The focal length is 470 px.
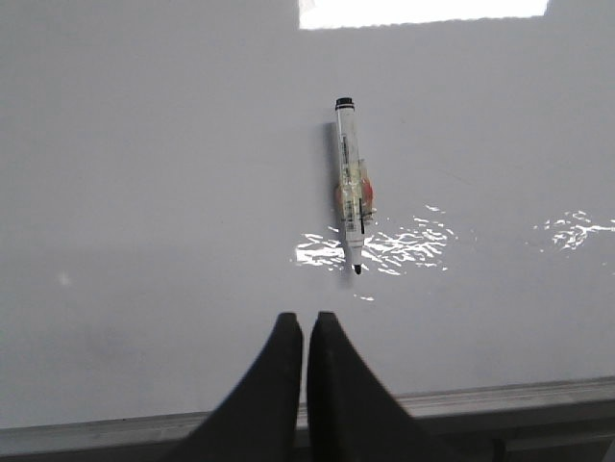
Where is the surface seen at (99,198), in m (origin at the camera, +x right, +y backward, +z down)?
(-0.157, -0.360, -0.010)

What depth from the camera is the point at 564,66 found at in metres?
0.410

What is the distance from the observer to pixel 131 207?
36.1 centimetres

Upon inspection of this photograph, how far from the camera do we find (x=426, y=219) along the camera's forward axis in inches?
15.15

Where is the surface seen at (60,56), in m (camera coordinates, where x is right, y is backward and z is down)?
(-0.190, -0.367, -0.119)

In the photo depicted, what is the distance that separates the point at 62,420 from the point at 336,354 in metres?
0.332

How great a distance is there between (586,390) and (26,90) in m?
0.495

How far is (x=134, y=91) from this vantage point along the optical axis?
0.370 meters

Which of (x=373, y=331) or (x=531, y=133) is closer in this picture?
(x=373, y=331)

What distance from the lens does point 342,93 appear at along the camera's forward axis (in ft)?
1.273

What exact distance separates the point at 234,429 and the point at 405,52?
37.9 centimetres

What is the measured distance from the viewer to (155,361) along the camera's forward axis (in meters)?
0.352

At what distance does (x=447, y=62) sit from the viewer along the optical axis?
0.400 meters

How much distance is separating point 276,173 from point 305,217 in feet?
0.136

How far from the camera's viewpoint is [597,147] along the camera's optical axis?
40.6cm

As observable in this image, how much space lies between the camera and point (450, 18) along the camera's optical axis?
1.325 ft

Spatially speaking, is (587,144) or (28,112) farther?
(587,144)

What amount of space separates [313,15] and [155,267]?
23.8cm

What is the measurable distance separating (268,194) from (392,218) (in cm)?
10.1

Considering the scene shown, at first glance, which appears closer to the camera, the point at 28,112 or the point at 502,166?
the point at 28,112

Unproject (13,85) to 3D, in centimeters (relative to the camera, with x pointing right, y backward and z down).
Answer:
(-22.2, -36.1, -9.5)
